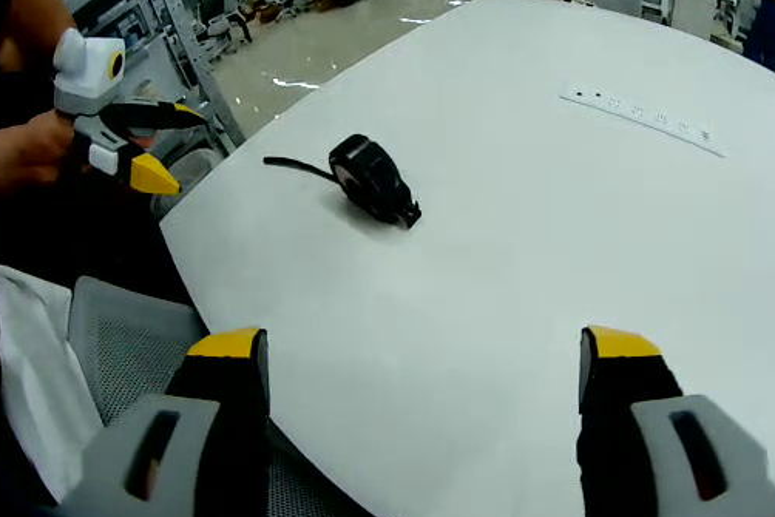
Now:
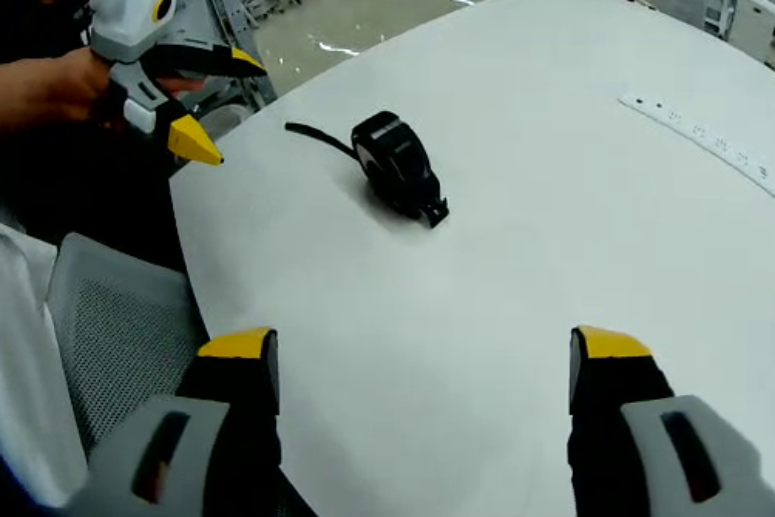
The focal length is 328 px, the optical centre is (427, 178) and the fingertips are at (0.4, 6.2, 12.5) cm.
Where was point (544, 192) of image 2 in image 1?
[502, 187]
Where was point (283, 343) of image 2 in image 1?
[273, 344]
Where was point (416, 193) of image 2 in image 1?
[391, 201]
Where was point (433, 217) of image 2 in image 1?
[409, 219]
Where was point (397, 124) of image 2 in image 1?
[368, 143]
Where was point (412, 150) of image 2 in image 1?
[383, 164]
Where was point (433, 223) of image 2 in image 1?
[409, 224]
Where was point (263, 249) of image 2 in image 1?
[260, 270]
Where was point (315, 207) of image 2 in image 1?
[302, 227]
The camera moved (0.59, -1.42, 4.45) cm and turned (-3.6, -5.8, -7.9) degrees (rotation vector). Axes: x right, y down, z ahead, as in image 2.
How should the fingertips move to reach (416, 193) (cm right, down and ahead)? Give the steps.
Same point in image 1: (391, 201)
Lens distortion: small
Corrected for the turn = (391, 201) rotated by (3.6, 5.8, 7.9) degrees = (423, 177)
Parallax in y = 177 - 193 = -16 px
Pixels from centre = 177 - 178 = -1 px
Depth = (focal length × move down - pixels from centre × move ahead) / parallax = (328 × (-1.42) - (-1) × 4.45) / (-16) = (-465.76 - (-4.45)) / (-16) = -461.31 / (-16) = 28.8 cm
Right of the camera = (x - centre x) × depth / focal length = (416 - 427) × 28.8 / 328 = -1.0 cm
Down from the camera = (y - centre y) × depth / focal length = (193 - 178) × 28.8 / 328 = 1.3 cm
Offset = (right, down, depth) - fingertips = (-1.0, 1.3, 28.8) - (0.4, 6.2, 12.5) = (-1.4, -4.9, 16.3) cm
Between the fingers? no
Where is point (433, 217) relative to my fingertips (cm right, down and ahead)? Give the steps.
Same point in image 1: (409, 219)
Lens distortion: small
Corrected for the turn = (409, 219) rotated by (3.6, 5.8, 7.9) degrees = (438, 198)
Parallax in y = 198 - 217 = -19 px
Pixels from centre = 198 - 178 = 20 px
Depth = (focal length × move down - pixels from centre × move ahead) / parallax = (328 × (-1.42) - 20 × 4.45) / (-19) = (-465.76 - 89) / (-19) = -554.76 / (-19) = 29.2 cm
Right of the camera = (x - centre x) × depth / focal length = (433 - 427) × 29.2 / 328 = 0.5 cm
Down from the camera = (y - centre y) × depth / focal length = (217 - 178) × 29.2 / 328 = 3.5 cm
Offset = (right, down, depth) - fingertips = (0.5, 3.5, 29.2) - (0.4, 6.2, 12.5) = (0.1, -2.7, 16.7) cm
Between the fingers? no
